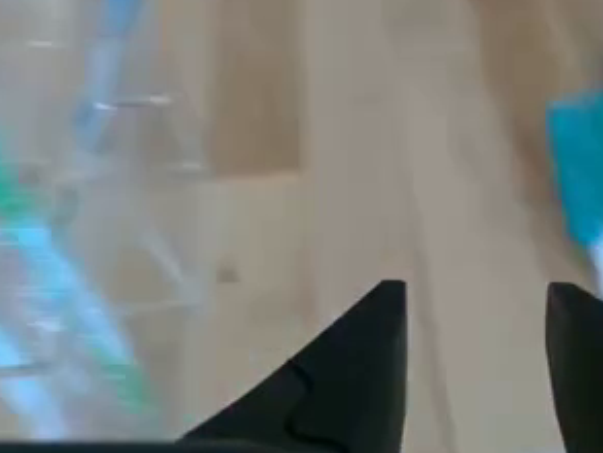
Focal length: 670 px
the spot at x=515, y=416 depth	216mm.
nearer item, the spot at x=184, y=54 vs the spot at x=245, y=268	The spot at x=245, y=268.
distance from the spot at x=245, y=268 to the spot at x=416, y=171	81mm.
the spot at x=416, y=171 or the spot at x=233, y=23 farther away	The spot at x=233, y=23.
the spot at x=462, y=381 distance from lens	227mm.
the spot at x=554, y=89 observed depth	290mm.
